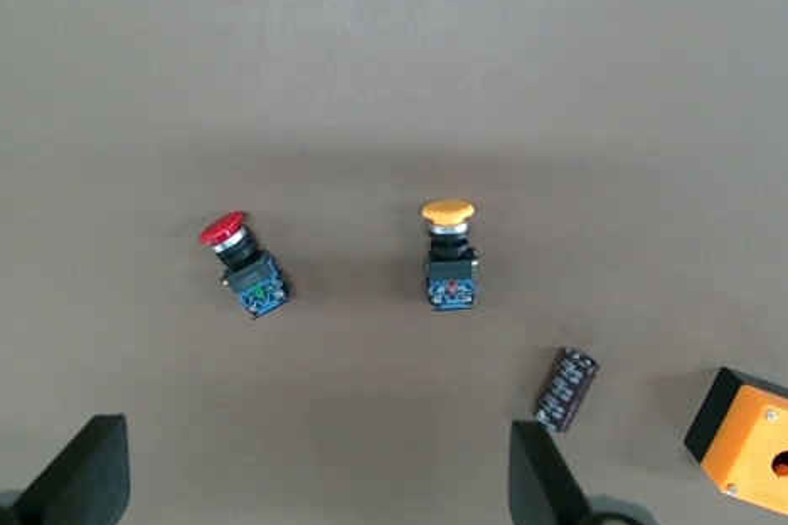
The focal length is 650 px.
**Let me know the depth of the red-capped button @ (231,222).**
Roughly 49.1 centimetres from the viewpoint.

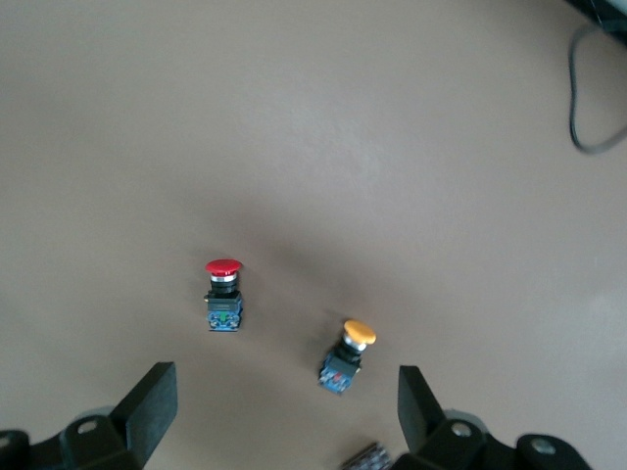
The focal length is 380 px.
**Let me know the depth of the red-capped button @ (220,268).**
Roughly 41.4 centimetres from the viewpoint.

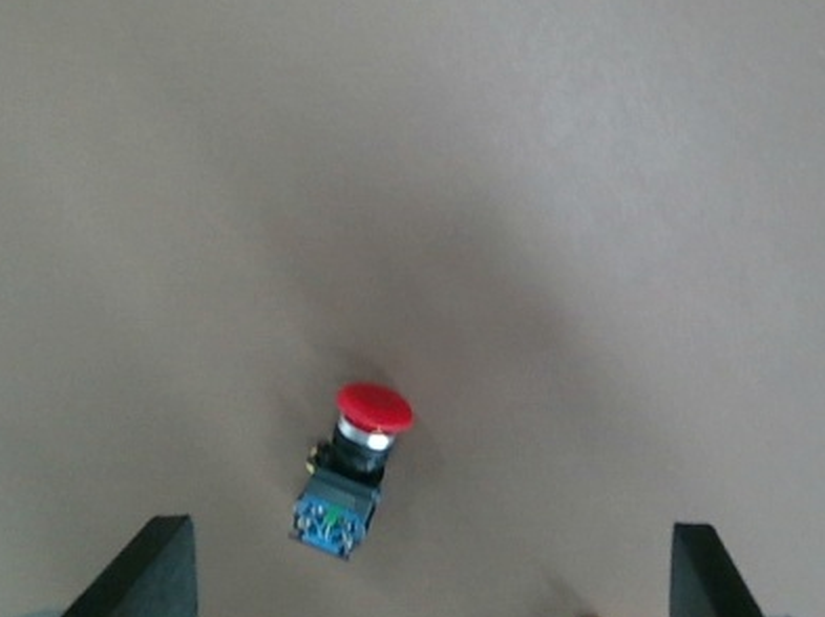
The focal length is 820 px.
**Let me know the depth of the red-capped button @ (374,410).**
Roughly 38.6 centimetres from the viewpoint.

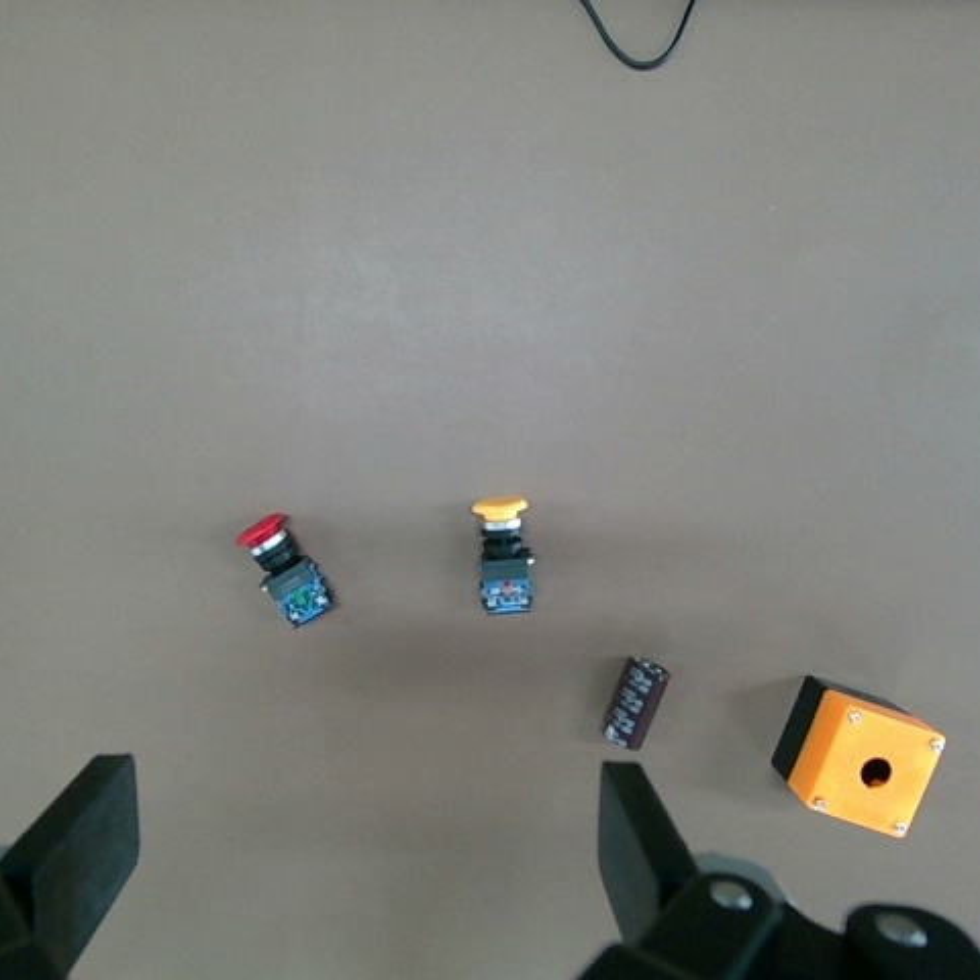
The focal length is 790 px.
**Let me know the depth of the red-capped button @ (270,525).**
Roughly 55.9 centimetres from the viewpoint.

